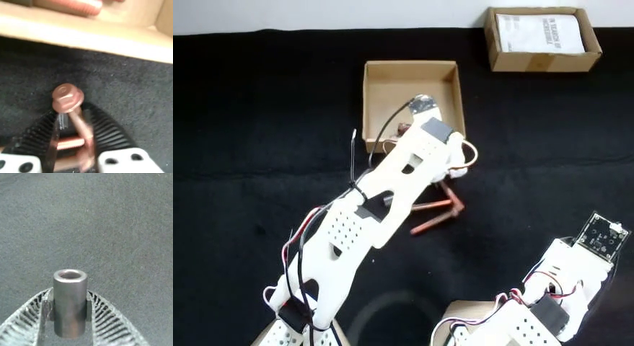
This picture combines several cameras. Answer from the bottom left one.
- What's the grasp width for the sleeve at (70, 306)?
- 0.019m.
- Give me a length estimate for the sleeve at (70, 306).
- 0.040m.
